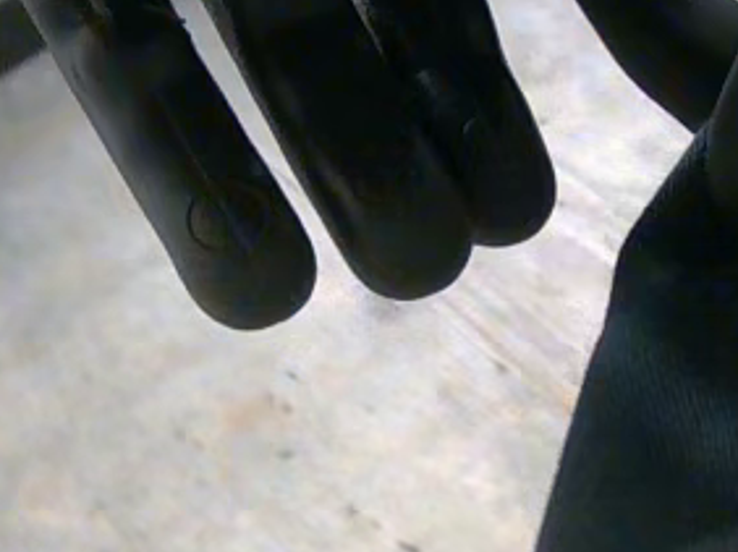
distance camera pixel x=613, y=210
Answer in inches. 30.4
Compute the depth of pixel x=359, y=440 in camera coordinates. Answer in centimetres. 71.4
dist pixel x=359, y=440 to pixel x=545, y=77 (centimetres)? 39.3
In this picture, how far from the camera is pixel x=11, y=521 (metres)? 0.792
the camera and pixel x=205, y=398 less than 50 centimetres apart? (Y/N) N
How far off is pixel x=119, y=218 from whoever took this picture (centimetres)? 101.9
